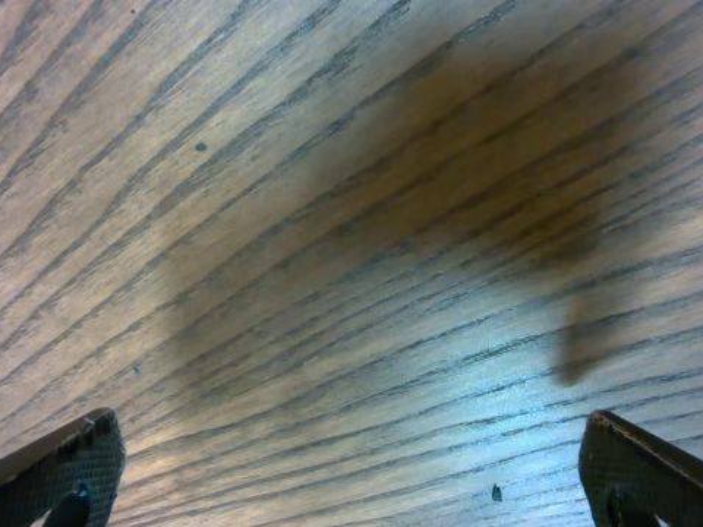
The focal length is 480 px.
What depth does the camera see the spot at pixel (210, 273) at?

0.114 m

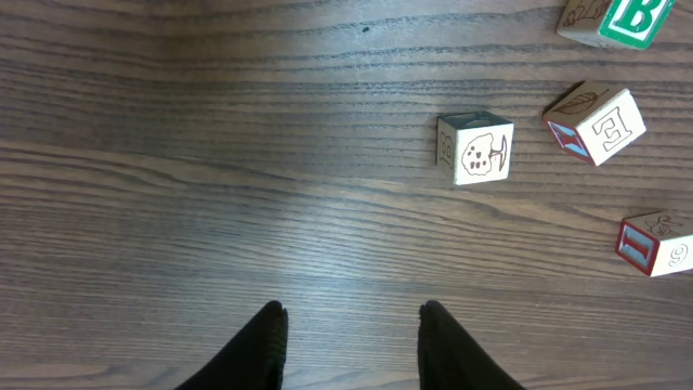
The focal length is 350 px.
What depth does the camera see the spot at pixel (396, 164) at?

0.209 m

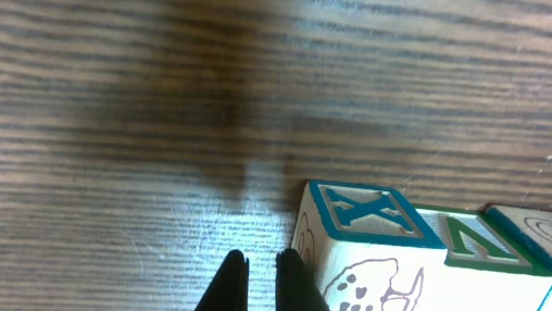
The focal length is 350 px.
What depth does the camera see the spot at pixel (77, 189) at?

0.103 m

